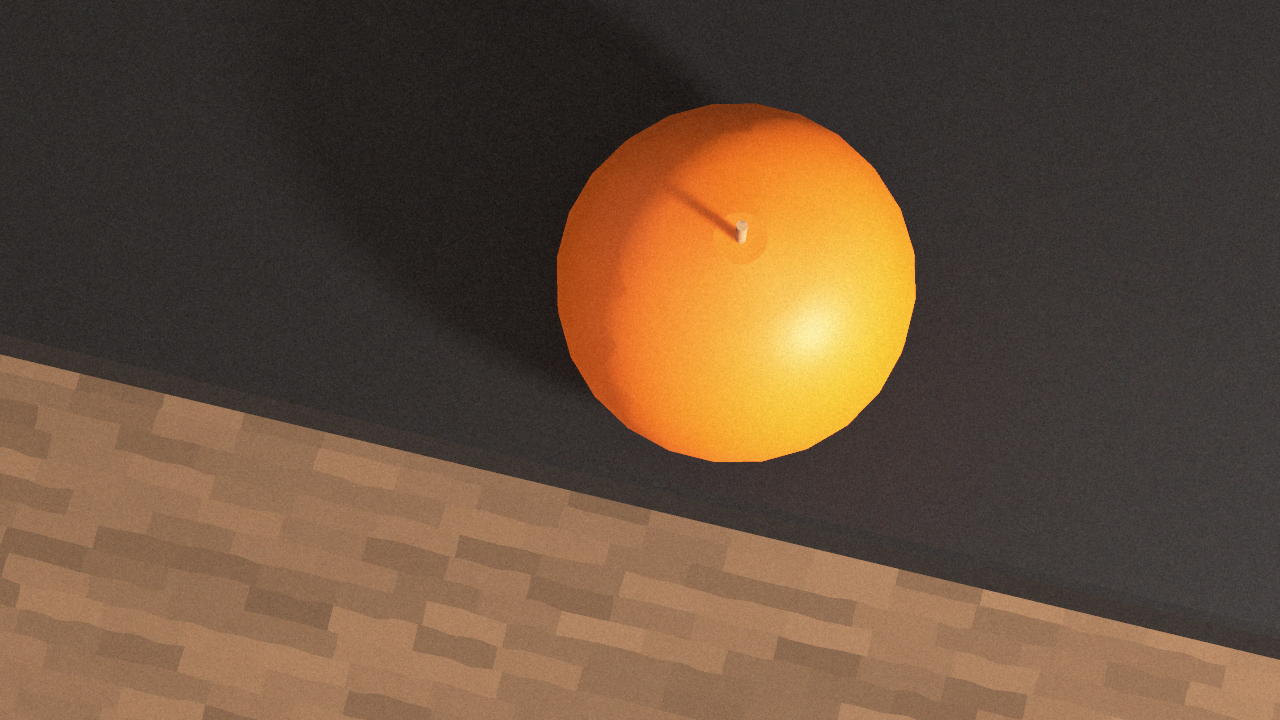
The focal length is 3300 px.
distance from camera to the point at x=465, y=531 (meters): 1.8
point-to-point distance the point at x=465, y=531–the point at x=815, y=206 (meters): 1.0
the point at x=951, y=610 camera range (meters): 1.8
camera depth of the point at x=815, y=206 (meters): 0.7
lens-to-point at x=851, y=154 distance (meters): 0.8
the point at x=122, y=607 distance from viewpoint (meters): 1.8
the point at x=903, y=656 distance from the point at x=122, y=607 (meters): 0.4
